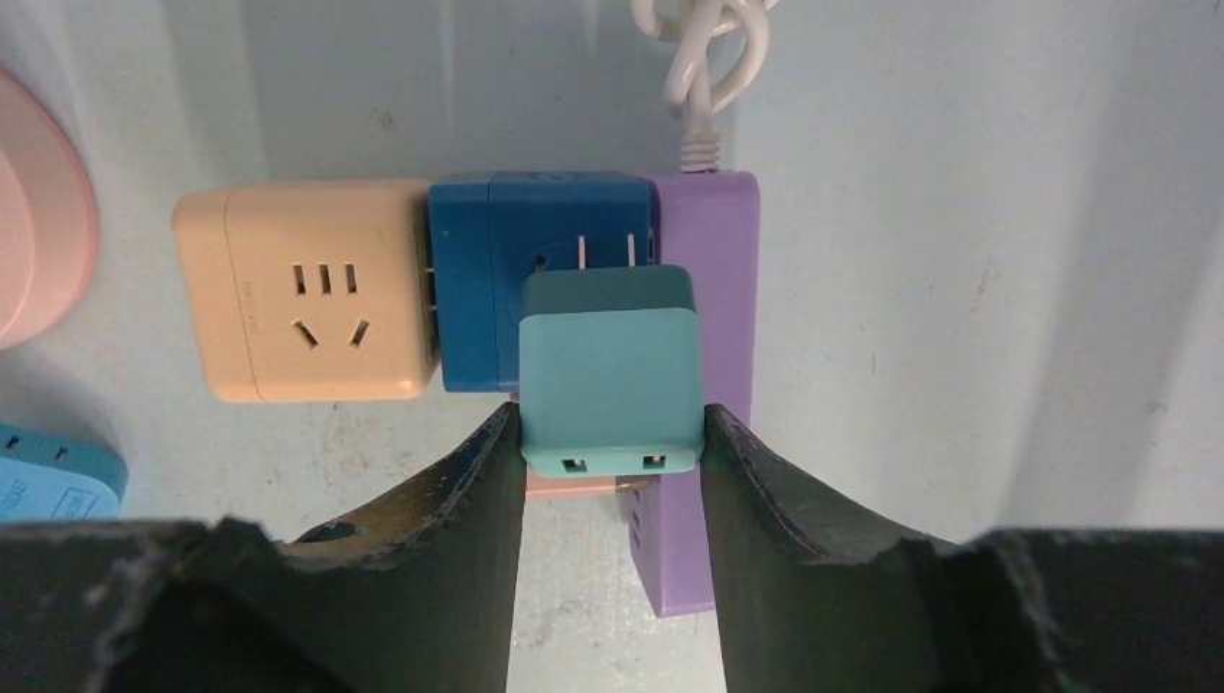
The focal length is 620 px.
- To get the purple power strip to the teal plug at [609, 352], which way does it have to go in the frame: down or up?
(A) up (B) down
- B
- Is the teal plug too wide for gripper fingers that max out at 0.02 metres?
(A) No (B) Yes
- B
